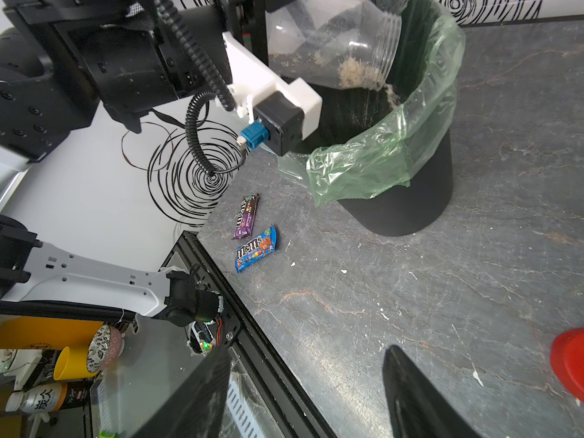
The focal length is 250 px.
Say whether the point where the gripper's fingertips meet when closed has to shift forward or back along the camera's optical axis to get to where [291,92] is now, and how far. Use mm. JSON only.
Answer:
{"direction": "forward", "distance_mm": 81}

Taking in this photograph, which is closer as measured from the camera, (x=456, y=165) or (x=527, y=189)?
(x=527, y=189)

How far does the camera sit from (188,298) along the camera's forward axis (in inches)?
19.61

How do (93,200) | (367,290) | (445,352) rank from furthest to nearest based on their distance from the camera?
(93,200) > (367,290) > (445,352)

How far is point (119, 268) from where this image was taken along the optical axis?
0.421 meters

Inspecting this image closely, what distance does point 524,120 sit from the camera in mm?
351

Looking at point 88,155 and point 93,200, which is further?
point 93,200

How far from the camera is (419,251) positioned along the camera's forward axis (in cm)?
37.6

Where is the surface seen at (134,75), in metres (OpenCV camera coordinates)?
(-0.118, -0.102, 0.192)

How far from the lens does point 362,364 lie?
36.8 cm

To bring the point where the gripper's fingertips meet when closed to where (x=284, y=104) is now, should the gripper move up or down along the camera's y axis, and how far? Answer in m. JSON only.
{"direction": "up", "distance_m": 0.126}

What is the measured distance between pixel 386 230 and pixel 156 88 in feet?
1.117

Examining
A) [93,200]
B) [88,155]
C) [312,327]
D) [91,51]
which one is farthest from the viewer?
[93,200]

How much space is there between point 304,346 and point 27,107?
0.433 meters

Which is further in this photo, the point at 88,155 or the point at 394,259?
the point at 88,155

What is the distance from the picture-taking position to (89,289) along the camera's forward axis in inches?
14.80

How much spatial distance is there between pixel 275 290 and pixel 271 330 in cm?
7.2

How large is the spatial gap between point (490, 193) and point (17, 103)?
0.512 m

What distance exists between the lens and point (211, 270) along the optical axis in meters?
0.653

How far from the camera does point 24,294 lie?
1.061 ft

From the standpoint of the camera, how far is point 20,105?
18.3cm

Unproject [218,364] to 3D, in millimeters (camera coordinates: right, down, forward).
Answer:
(-25, 47, 86)

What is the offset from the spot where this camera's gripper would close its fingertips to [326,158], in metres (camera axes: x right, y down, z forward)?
(0.026, -0.101, 0.126)

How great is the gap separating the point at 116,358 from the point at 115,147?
58.5 cm

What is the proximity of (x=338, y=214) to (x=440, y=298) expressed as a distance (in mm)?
225

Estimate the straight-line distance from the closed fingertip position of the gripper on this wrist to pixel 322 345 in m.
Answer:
0.356

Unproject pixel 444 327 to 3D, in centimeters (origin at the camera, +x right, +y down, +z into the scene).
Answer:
(20.9, 13.8, 32.3)
